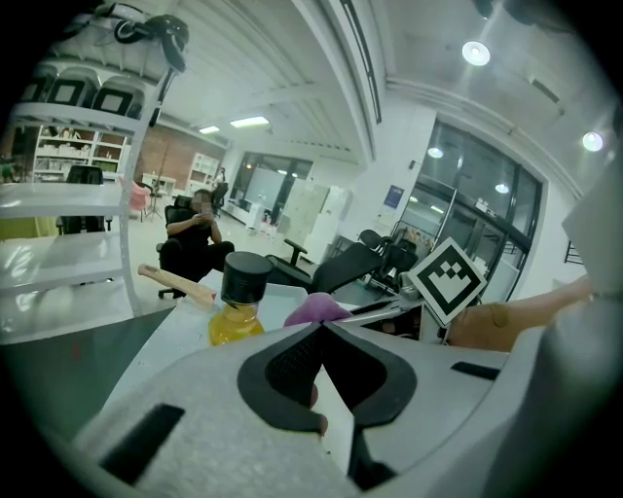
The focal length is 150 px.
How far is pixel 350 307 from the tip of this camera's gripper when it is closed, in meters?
0.39

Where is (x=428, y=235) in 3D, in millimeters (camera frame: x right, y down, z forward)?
(2280, -299, 2629)

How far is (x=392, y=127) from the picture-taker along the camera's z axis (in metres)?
2.59

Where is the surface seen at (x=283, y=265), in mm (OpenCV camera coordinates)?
(-193, 83, 809)

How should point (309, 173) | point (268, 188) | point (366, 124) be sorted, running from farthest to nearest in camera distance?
point (268, 188), point (309, 173), point (366, 124)

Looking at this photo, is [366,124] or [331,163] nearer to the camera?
[366,124]

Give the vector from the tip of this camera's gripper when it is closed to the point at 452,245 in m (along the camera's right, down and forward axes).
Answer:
(0.132, -0.058, 0.013)

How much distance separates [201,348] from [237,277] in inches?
8.26

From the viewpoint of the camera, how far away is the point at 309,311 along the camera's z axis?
7.94 inches

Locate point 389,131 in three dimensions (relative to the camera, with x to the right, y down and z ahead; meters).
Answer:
(1.630, -2.713, 2.631)

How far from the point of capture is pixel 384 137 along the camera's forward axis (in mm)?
2700

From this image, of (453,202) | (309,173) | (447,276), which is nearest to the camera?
(447,276)

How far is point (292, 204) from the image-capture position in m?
3.21

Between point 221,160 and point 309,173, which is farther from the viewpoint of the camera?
point 221,160

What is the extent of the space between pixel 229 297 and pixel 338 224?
288.0cm

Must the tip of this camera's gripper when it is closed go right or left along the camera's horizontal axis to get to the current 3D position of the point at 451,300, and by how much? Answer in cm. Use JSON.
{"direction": "right", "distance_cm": 12.0}

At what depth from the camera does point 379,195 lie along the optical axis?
287.1 cm

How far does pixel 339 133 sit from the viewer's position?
2.42m

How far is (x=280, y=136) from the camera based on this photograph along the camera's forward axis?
3.34 metres

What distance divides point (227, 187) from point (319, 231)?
3.19 meters

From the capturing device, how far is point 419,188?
267.9 centimetres

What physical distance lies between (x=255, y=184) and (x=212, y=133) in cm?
240.8

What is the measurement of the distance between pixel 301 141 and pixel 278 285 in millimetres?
4162

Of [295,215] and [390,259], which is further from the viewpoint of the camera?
[295,215]

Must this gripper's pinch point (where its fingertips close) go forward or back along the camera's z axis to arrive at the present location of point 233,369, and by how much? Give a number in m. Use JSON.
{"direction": "back", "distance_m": 0.052}

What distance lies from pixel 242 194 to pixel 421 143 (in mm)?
5308

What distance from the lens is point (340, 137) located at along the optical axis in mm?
2557
